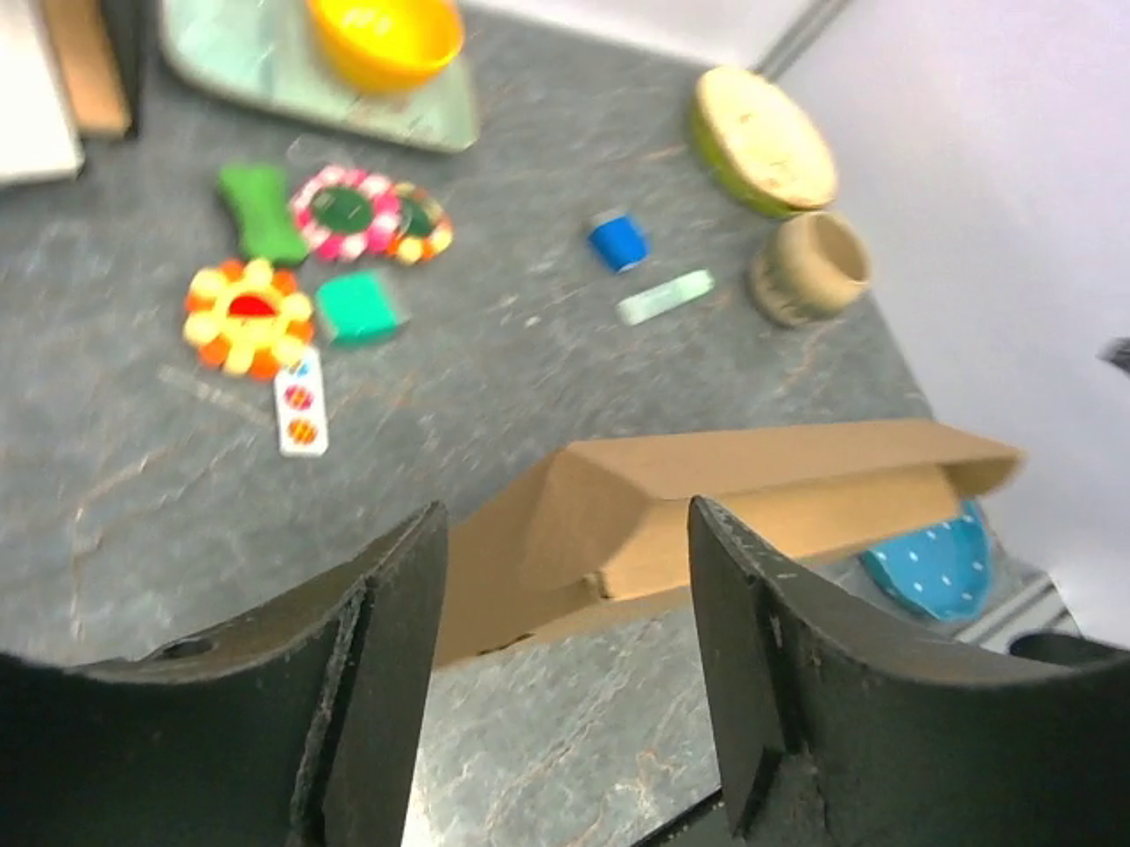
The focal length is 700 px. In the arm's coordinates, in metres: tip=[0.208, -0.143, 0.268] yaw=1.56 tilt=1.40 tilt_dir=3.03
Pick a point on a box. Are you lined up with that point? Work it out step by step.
Box: at (574, 551)
Spot straight below the gripper: (315, 677)
Gap right in the picture ~ 0.053 m
Gap up in the picture ~ 0.026 m
Picture right, in the arm's axes = (cos(yaw), sin(yaw)) = (cos(1.56), sin(1.56)) = (0.011, 1.000)
Picture up, in the arm's axes = (-sin(yaw), cos(yaw)) = (-1.000, 0.011)
Move = gap right * picture right + gap up * picture up = 0.053 * (0.011, 1.000) + 0.026 * (-1.000, 0.011) = (-0.025, 0.053) m
Goal = tip + move = (0.208, -0.143) + (-0.025, 0.053) = (0.183, -0.090) m
Length of the move = sqrt((-0.025)**2 + 0.053**2) = 0.059 m
Lined up (within 0.02 m)? 0.059 >= 0.02, so no
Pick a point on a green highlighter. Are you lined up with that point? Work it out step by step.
Green highlighter: at (359, 313)
Spot straight below the gripper: (315, 677)
Gap right in the picture ~ -0.013 m (as if seen from straight overhead; perspective puts the point's pixel right of the landing spot)
Gap up in the picture ~ 0.213 m
Picture right, in the arm's axes = (cos(yaw), sin(yaw)) = (cos(1.56), sin(1.56)) = (0.011, 1.000)
Picture up, in the arm's axes = (-sin(yaw), cos(yaw)) = (-1.000, 0.011)
Move = gap right * picture right + gap up * picture up = -0.013 * (0.011, 1.000) + 0.213 * (-1.000, 0.011) = (-0.213, -0.011) m
Goal = tip + move = (0.208, -0.143) + (-0.213, -0.011) = (-0.005, -0.154) m
Length of the move = sqrt((-0.213)**2 + (-0.011)**2) = 0.213 m
Lined up (within 0.02 m)? 0.213 >= 0.02, so no
